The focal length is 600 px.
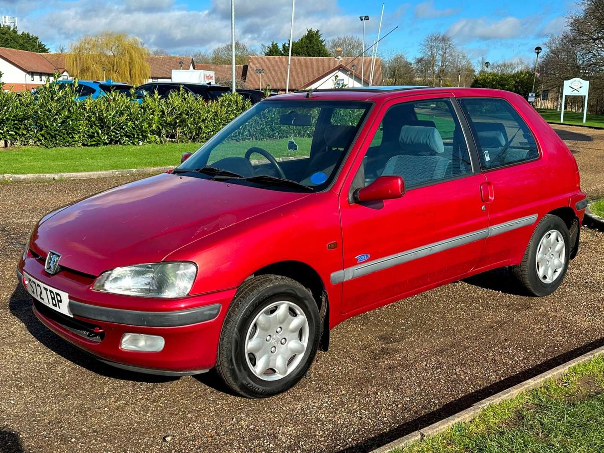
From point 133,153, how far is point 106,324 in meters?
11.9

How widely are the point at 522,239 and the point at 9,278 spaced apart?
15.0ft

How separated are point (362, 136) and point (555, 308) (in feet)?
8.23

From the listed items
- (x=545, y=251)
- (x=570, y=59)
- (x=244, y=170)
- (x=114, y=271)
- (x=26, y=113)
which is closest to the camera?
(x=114, y=271)

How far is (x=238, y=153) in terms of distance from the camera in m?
4.52

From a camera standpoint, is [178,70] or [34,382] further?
[178,70]

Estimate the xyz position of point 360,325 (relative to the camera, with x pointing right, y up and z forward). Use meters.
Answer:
(0.46, -0.78, 4.71)

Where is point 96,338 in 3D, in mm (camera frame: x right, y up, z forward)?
(-1129, -616, 3281)

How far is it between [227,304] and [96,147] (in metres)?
13.3

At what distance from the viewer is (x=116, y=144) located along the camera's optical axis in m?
16.1

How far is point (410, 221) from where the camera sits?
409 cm

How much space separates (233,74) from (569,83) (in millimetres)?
21199

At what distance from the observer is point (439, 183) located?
4320mm

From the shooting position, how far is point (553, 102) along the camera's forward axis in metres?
70.6

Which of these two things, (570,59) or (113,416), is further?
(570,59)

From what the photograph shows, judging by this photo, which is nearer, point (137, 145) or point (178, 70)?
point (137, 145)

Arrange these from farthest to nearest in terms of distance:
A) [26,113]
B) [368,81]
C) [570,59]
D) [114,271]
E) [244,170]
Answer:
[368,81]
[570,59]
[26,113]
[244,170]
[114,271]

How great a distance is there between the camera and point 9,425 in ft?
10.5

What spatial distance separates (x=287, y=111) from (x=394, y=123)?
869mm

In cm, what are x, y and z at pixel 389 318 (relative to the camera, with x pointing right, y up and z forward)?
(71, -75, 486)

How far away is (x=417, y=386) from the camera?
3.75 meters

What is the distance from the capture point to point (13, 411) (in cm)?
334

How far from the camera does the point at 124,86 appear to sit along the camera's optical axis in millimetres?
20141
